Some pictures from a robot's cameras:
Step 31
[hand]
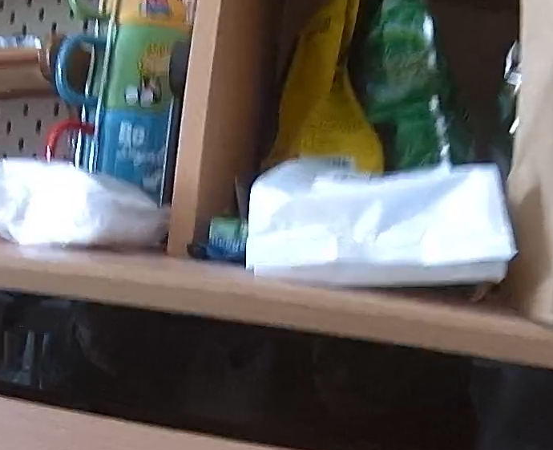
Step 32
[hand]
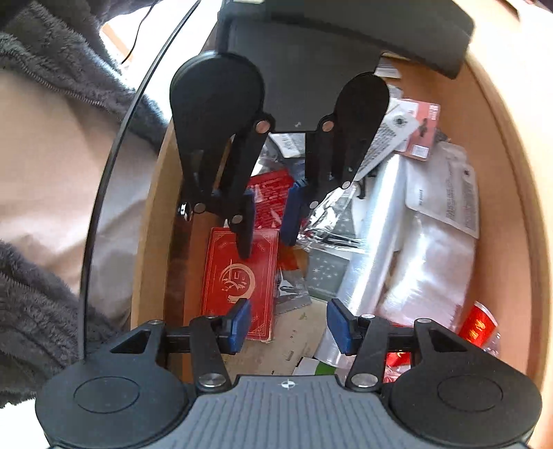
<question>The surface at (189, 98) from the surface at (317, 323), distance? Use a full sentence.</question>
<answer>Between the surface at (189, 98) and the surface at (317, 323), the distance is 9.9 inches.</answer>
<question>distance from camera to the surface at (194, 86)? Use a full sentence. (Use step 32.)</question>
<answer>The range from the camera to the surface at (194, 86) is 3.6 inches.</answer>
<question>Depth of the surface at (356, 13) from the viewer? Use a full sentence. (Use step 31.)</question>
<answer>Relative to the camera, the surface at (356, 13) sits at a depth of 16.3 inches.</answer>
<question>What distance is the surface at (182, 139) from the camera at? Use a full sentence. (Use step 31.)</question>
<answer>The depth of the surface at (182, 139) is 13.5 inches.</answer>
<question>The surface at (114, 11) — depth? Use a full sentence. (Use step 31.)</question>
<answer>The surface at (114, 11) lies at roughly 17.8 inches from the camera.</answer>
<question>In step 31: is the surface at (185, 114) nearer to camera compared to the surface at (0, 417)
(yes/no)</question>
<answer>No</answer>
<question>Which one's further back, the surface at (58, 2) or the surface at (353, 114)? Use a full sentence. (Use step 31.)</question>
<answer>Of the pair the surface at (58, 2) and the surface at (353, 114), the one farther out is the surface at (58, 2).</answer>
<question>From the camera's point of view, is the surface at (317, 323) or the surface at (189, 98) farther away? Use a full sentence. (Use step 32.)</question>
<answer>Out of the surface at (189, 98) and the surface at (317, 323), the one further from the camera is the surface at (317, 323).</answer>
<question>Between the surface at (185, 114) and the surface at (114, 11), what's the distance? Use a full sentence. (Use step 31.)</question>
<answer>The real-world distance between the surface at (185, 114) and the surface at (114, 11) is approximately 6.7 inches.</answer>
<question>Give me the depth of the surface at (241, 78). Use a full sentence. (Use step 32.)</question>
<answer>The scene depth at the surface at (241, 78) is 3.8 inches.</answer>
